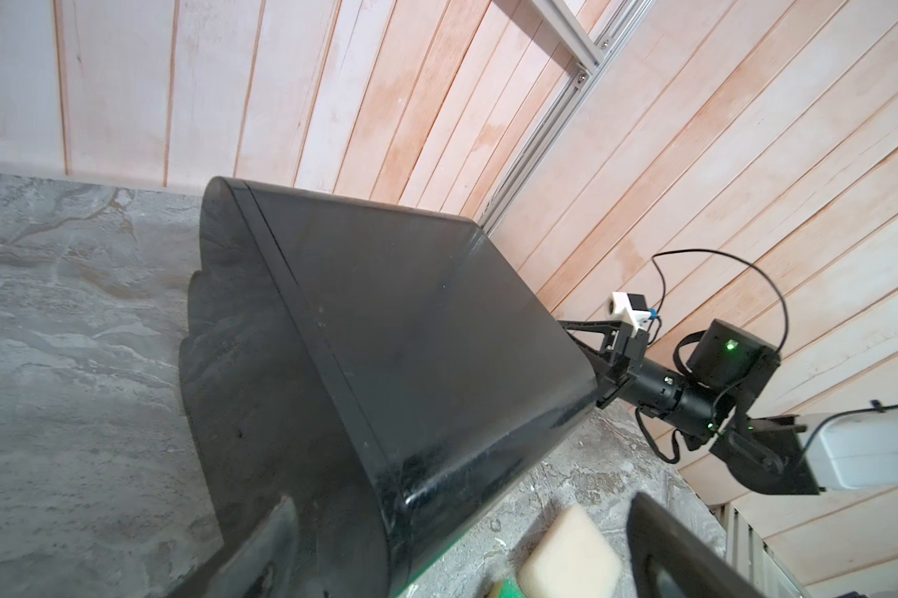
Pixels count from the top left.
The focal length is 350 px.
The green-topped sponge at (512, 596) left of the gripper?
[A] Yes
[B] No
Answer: B
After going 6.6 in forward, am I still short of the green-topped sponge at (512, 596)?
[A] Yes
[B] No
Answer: B
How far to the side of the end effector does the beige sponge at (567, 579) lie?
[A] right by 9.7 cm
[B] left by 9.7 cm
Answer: A
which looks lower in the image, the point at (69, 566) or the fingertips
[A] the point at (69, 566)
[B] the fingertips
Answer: A
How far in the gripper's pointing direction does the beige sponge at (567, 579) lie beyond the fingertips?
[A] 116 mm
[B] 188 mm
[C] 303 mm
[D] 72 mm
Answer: A
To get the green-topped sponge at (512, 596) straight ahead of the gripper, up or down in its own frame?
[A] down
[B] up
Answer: A
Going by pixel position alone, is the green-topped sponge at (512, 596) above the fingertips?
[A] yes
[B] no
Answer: B
